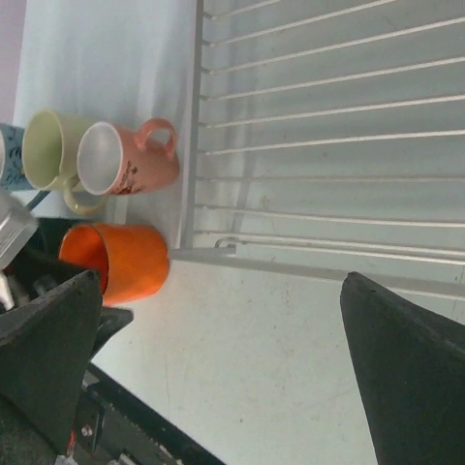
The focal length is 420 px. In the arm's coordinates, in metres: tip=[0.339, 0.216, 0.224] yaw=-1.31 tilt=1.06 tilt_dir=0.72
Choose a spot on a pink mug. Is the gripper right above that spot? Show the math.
Pink mug: pixel (128, 164)
Where the gripper would land: (396, 256)
Gap right in the image ≈ -0.212 m
Gap up in the image ≈ 0.081 m
Image right, in the arm's axes = (cos(yaw), sin(yaw)) = (cos(-1.31), sin(-1.31)) = (0.258, -0.966)
Image up, in the arm's axes = (-sin(yaw), cos(yaw)) = (0.966, 0.258)
Move = gap right × image right + gap up × image up = -0.212 × (0.258, -0.966) + 0.081 × (0.966, 0.258) = (0.024, 0.226) m
New position = tip + move = (0.339, 0.216) + (0.024, 0.226) = (0.363, 0.442) m
Length of the move = √(0.024² + 0.226²) = 0.227 m
Lined up (within 0.02 m)? 0.227 ≥ 0.02, so no
